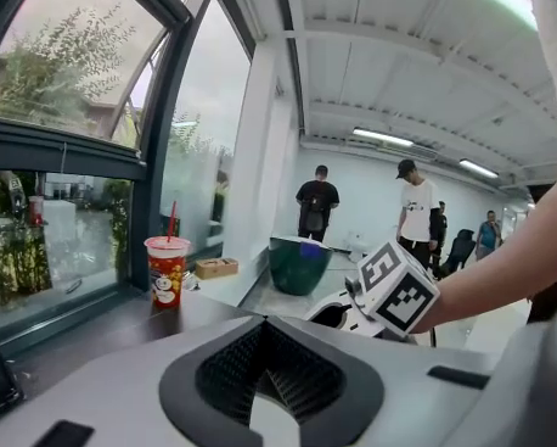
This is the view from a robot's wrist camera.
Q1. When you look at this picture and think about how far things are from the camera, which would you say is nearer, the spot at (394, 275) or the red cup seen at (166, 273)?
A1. spot at (394, 275)

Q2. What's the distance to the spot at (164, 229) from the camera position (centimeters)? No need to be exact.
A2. 106

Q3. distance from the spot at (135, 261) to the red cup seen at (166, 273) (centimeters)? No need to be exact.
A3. 63

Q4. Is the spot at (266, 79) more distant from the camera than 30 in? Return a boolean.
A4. True

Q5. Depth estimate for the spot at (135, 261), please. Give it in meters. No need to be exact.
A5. 0.73

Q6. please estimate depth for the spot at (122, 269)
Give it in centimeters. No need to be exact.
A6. 72

